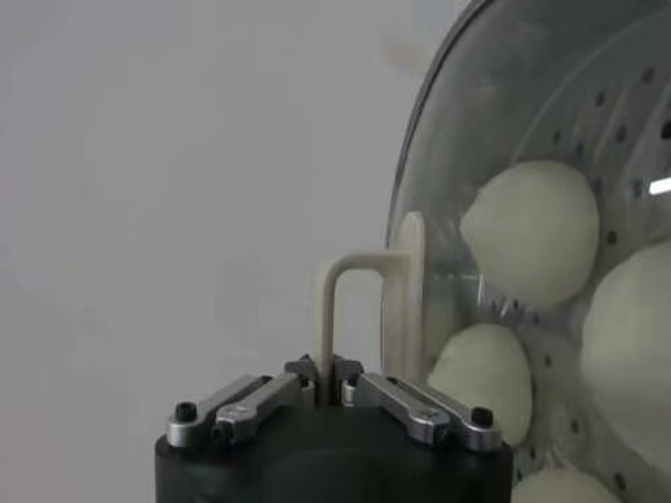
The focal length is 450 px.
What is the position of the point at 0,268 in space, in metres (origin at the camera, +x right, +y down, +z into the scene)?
(-0.364, 0.019, 0.460)

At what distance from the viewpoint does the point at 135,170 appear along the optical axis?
491 millimetres

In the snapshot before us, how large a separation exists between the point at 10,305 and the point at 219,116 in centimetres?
30.8

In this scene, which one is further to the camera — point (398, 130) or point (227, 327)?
point (398, 130)

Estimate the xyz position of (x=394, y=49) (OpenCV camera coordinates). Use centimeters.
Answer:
(6.9, -24.0, 54.0)

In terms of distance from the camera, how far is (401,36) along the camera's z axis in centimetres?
54.3

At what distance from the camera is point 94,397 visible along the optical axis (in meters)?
0.461

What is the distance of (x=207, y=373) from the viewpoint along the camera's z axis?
1.578 ft

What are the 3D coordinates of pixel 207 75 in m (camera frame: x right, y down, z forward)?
(-0.149, -0.203, 0.510)

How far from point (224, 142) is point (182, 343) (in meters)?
0.230

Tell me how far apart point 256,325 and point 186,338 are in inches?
3.04

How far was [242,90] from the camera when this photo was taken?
0.512 meters

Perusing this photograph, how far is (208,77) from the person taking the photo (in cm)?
51.0

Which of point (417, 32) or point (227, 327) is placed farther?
point (417, 32)

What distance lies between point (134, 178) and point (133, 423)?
26.7 centimetres

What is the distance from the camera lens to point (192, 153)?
0.502m

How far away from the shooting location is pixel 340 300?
0.516 meters

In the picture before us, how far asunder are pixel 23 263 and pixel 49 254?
0.029m

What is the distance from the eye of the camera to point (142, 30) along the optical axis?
0.506m

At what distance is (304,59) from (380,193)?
18.0cm

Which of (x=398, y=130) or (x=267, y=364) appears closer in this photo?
(x=267, y=364)
